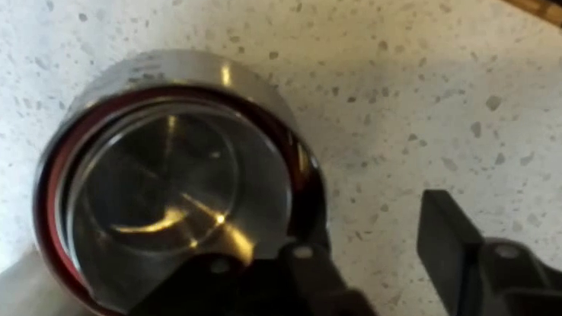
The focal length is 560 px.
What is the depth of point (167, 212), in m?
0.161
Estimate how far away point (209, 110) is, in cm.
14.5
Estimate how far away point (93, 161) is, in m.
0.144
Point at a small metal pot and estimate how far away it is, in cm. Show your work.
Location: (180, 172)
Endpoints: (34, 222), (295, 126)
Size in pixels = sqrt((295 - 34)**2 + (222 - 126)**2) = 278 px
Actual size ~ 7.3 cm
Depth = focal length * actual size / size in pixels = 560 * 7.3 / 278 = 14.7 cm
